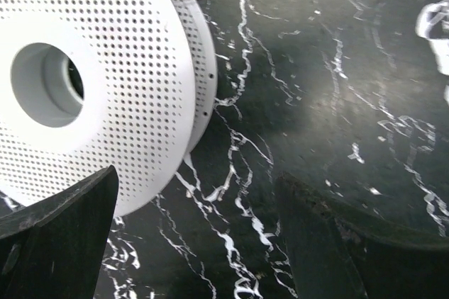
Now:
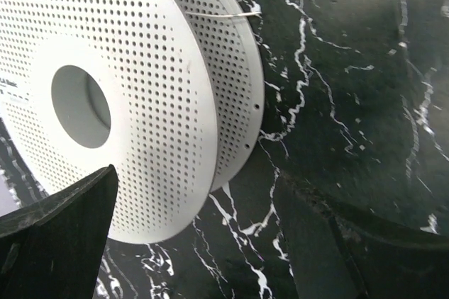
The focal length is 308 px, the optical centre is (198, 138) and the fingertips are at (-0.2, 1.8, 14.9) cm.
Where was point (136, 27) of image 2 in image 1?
out of view
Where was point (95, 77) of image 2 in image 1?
[66, 51]
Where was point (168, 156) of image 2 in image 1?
[145, 128]
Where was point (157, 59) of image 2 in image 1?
[135, 24]
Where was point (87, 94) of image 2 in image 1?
[42, 76]
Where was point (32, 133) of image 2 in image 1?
out of view
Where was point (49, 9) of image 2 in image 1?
out of view
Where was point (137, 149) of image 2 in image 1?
[116, 121]
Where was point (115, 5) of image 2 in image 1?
out of view
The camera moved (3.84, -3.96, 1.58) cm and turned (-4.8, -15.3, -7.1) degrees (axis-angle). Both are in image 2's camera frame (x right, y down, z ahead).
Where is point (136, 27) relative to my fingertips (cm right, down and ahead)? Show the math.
Same point in image 1: out of view, so can't triangulate
Depth ≈ 14.6 cm
Right of the camera = (x − centre x) × depth ÷ focal length = (136 − 198) × 14.6 ÷ 308 = -2.9 cm
Down from the camera = (y − centre y) × depth ÷ focal length = (27 − 138) × 14.6 ÷ 308 = -5.3 cm
Offset = (right, down, depth) − fingertips = (-2.9, -5.3, 14.6) − (-0.2, 1.8, 14.9) = (-2.7, -7.1, -0.3) cm
Between the fingers? no
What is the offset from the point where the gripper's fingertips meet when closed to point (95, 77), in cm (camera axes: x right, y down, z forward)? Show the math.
Same point in image 1: (66, 51)
Lens distortion: small
Without the rotation = (66, 51) rotated by (4.8, 15.3, 7.1) degrees = (165, 19)
Shift in x = 165 − 95 = 70 px
Pixels from centre = 165 − 198 = -33 px
Depth = (focal length × move right − pixels from centre × move ahead) ÷ shift = (308 × 3.84 − (-33) × 1.58) ÷ 70 = (1182.72 − (-52.14)) ÷ 70 = 1234.86 ÷ 70 = 17.6 cm
Right of the camera = (x − centre x) × depth ÷ focal length = (95 − 198) × 17.6 ÷ 308 = -5.9 cm
Down from the camera = (y − centre y) × depth ÷ focal length = (77 − 138) × 17.6 ÷ 308 = -3.5 cm
Offset = (right, down, depth) − fingertips = (-5.9, -3.5, 17.6) − (-0.2, 1.8, 14.9) = (-5.7, -5.3, 2.7) cm
Between the fingers? no
